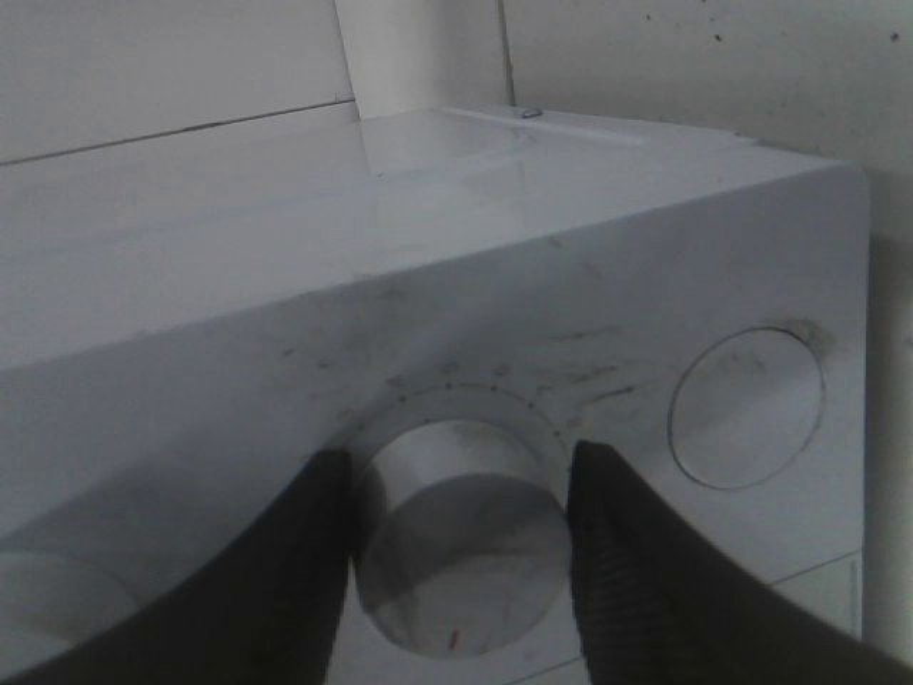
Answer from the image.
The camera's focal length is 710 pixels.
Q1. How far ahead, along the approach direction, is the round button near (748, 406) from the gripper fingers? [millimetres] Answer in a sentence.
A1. The forward distance from the fingertips along the tool axis to the round button near (748, 406) is 28 mm.

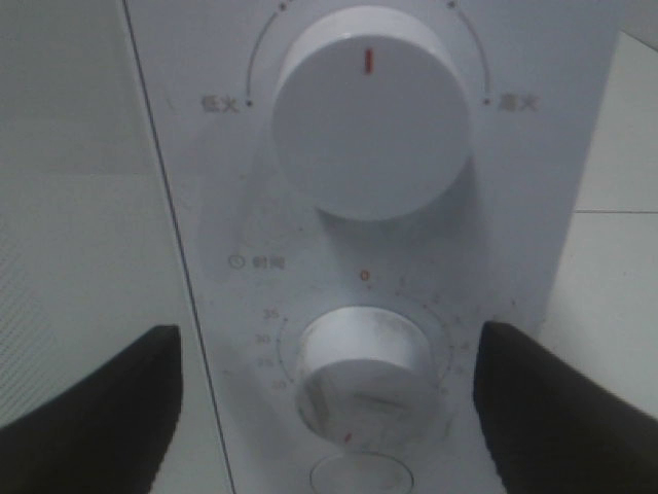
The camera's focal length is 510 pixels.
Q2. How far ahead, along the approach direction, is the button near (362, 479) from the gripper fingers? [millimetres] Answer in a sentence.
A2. The forward distance from the fingertips along the tool axis to the button near (362, 479) is 35 mm.

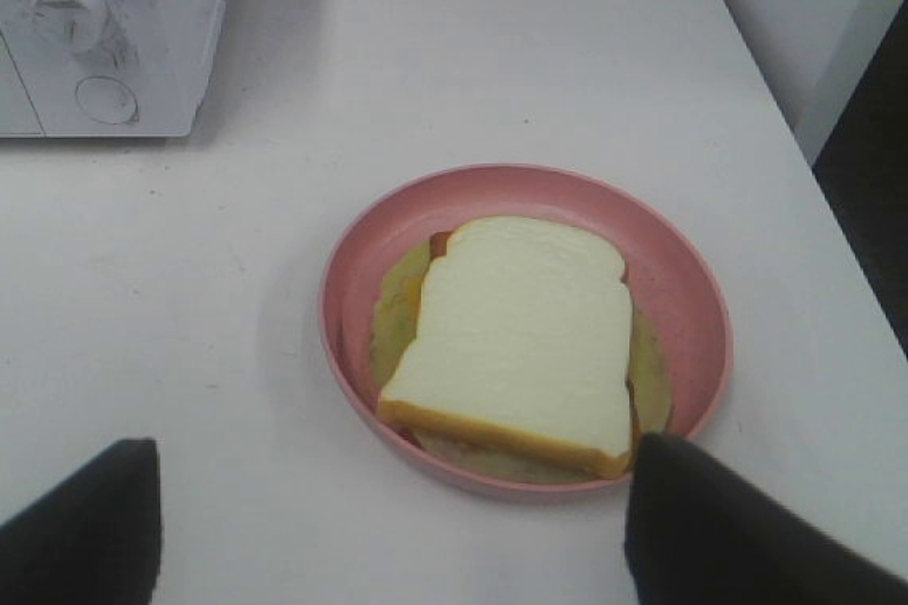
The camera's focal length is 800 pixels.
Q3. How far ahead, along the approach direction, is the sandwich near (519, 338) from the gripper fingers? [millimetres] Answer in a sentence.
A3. The forward distance from the fingertips along the tool axis to the sandwich near (519, 338) is 239 mm.

